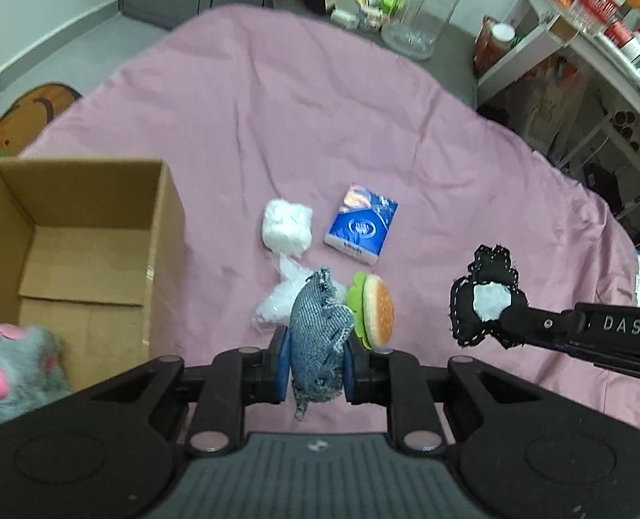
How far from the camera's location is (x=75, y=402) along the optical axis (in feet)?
0.209

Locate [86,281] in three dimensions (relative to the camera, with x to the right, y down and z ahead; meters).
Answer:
(-0.188, 0.019, 0.251)

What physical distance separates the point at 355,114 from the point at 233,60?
0.170 metres

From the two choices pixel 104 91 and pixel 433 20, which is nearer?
pixel 104 91

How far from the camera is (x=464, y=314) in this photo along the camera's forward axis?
21.4 cm

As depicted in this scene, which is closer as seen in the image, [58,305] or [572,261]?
[58,305]

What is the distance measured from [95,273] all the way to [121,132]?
16.3 centimetres

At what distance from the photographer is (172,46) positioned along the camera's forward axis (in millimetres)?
399

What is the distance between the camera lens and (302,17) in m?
0.485

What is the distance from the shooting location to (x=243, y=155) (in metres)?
0.347

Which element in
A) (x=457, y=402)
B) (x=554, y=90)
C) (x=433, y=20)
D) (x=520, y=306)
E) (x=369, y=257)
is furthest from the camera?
(x=554, y=90)

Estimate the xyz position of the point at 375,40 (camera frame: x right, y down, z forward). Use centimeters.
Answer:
(10.9, -42.3, 60.9)

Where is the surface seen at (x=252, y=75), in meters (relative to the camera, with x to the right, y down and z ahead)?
(-0.082, -0.223, 0.397)

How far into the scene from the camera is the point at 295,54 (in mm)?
439

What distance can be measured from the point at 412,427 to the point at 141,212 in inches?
10.30

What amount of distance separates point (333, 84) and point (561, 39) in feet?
1.185

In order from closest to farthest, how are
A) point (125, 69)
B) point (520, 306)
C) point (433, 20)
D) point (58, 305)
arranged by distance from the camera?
point (520, 306), point (58, 305), point (125, 69), point (433, 20)

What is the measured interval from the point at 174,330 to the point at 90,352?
2.98 inches

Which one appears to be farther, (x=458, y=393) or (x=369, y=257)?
(x=369, y=257)

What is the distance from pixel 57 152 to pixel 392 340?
37.6 centimetres

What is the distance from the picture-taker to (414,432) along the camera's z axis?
6.4 centimetres

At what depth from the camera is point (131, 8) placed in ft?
3.571

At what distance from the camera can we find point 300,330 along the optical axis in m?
0.131
